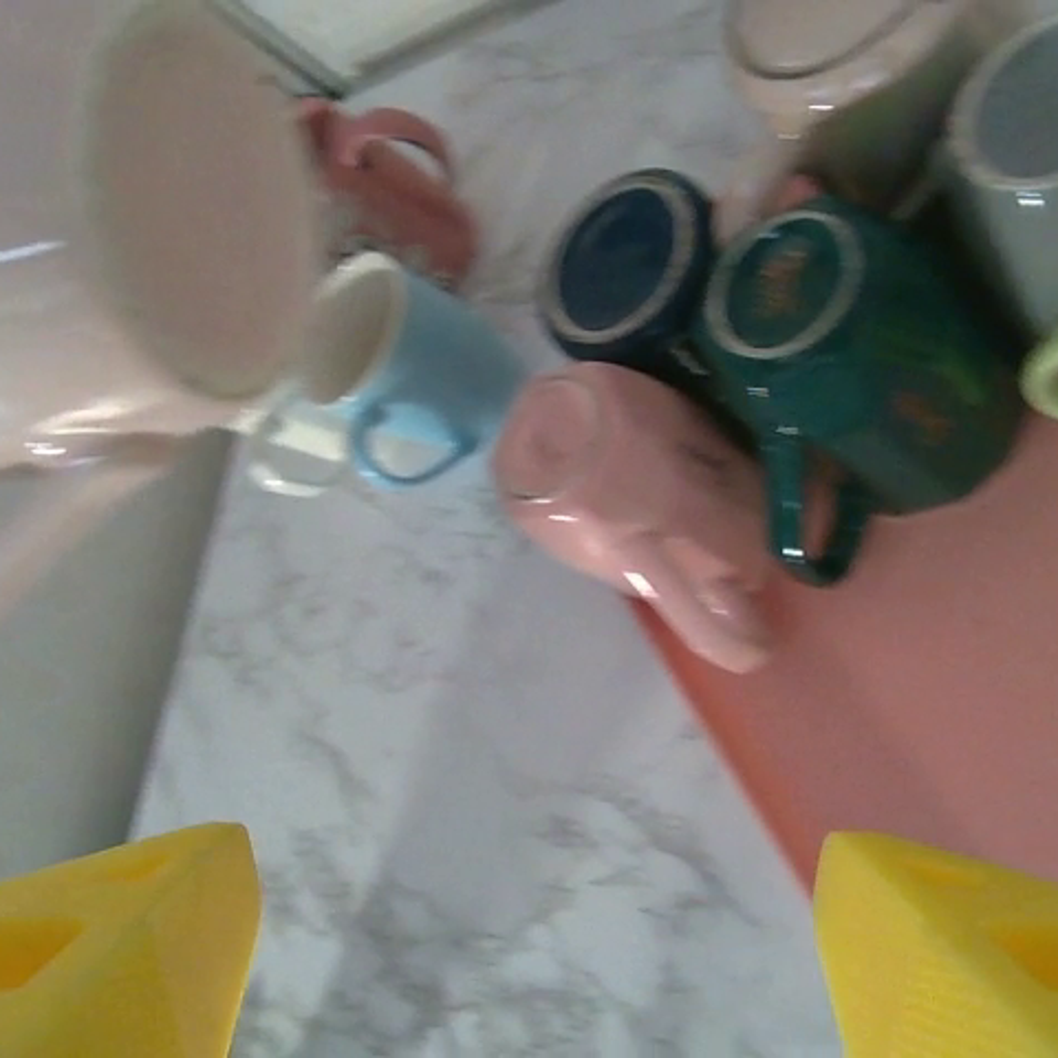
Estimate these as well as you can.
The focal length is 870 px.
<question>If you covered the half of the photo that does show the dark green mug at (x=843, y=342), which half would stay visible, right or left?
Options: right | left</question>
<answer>left</answer>
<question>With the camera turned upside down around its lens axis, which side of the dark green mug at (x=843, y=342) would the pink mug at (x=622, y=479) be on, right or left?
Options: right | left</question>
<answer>right</answer>
